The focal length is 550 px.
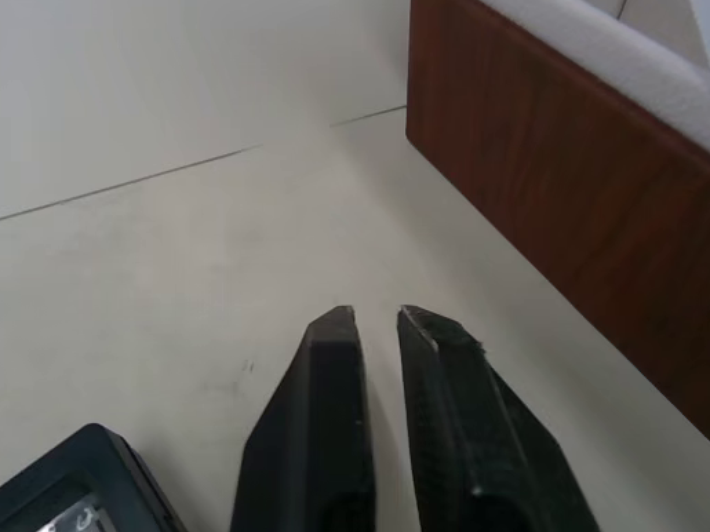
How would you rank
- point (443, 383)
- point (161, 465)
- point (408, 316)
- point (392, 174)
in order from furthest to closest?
1. point (392, 174)
2. point (161, 465)
3. point (408, 316)
4. point (443, 383)

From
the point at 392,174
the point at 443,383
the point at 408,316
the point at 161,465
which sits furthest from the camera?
the point at 392,174

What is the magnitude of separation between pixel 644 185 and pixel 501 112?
40mm

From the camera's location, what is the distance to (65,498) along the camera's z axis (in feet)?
0.312

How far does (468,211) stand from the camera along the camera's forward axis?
0.154 metres

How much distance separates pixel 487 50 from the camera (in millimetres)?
128

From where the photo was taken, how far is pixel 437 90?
150mm

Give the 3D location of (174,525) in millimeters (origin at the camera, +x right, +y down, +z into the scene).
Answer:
(-32, 46, 93)

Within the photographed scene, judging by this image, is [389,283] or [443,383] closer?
[443,383]

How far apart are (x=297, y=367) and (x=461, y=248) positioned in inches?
3.26

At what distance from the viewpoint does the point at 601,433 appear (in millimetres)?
116

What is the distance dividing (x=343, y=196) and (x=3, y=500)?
107 mm

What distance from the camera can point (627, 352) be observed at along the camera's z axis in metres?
0.124

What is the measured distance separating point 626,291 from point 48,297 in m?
0.141

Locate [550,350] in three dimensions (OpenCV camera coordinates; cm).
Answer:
(4.5, 2.0, 12.7)

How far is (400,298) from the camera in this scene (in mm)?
136

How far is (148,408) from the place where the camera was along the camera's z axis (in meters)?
0.120

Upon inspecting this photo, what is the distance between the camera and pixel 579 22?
0.107m

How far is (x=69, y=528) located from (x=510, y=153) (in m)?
0.123

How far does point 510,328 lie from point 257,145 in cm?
9.6

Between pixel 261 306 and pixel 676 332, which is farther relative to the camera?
pixel 261 306

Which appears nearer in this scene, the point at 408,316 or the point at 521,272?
the point at 408,316

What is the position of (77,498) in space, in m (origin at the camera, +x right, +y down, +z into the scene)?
(-0.051, 0.043, 0.097)
